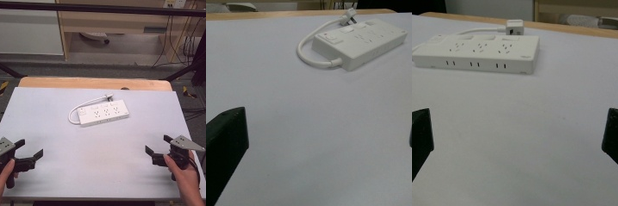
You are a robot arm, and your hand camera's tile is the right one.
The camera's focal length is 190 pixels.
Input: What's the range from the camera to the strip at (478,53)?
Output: 29.2 centimetres.
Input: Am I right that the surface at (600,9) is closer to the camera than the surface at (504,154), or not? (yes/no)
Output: No.
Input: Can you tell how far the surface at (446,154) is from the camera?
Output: 18.4 centimetres.
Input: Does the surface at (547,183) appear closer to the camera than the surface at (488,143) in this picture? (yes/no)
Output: Yes.
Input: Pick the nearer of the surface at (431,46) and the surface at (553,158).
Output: The surface at (553,158).
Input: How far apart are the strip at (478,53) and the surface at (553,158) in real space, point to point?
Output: 19.7 centimetres.
